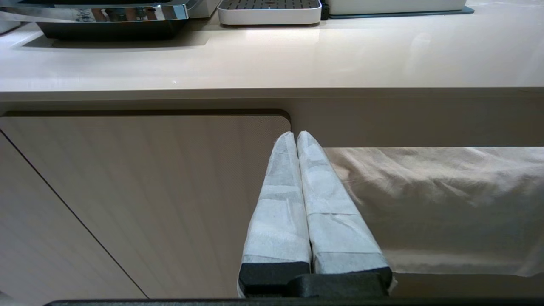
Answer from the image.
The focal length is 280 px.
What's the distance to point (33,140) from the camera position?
39 cm
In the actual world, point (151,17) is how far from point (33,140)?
25 cm
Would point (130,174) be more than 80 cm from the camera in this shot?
no
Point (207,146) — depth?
39 cm
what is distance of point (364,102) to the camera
35 cm
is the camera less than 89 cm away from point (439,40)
yes
